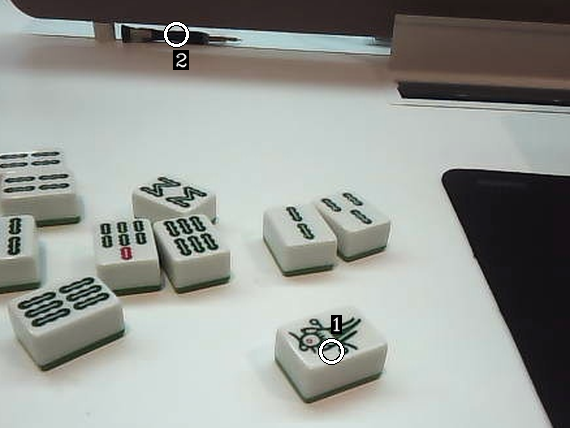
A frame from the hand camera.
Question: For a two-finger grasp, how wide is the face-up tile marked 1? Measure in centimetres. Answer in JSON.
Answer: {"answer_cm": 4.9}

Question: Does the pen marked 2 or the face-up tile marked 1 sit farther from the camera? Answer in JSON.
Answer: {"answer": "pen"}

